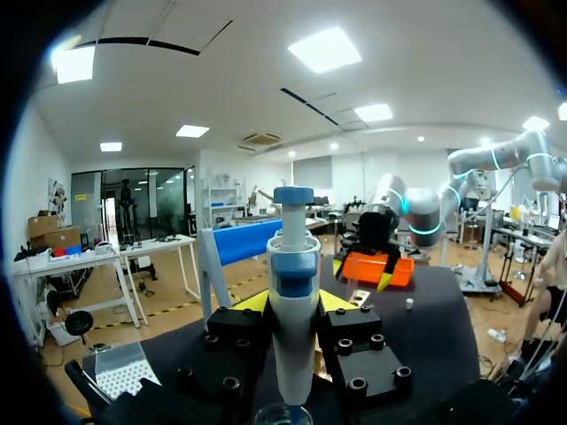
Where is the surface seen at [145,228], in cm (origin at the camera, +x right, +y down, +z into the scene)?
(-424.3, 21.4, 424.0)

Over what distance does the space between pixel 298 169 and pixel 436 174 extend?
15.029 feet

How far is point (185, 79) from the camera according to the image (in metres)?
1.522

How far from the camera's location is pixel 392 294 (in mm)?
540

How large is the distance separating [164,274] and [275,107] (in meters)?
3.277

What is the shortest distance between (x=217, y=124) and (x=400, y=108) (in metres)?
3.354

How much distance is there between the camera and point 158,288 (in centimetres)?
197.7

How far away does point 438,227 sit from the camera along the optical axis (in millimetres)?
411

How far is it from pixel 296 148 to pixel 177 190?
388.6cm

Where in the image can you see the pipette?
(292, 293)

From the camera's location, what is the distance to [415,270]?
2.283 feet

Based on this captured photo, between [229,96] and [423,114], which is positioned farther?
[423,114]

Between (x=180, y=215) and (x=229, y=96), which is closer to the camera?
(x=229, y=96)

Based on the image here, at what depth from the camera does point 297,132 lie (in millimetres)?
3978

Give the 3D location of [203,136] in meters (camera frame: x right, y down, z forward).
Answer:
(-2.019, -1.923, 3.619)

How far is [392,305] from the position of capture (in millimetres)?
476

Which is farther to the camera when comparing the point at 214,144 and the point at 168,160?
the point at 168,160

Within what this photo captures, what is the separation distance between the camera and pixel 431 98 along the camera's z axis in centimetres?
181.0
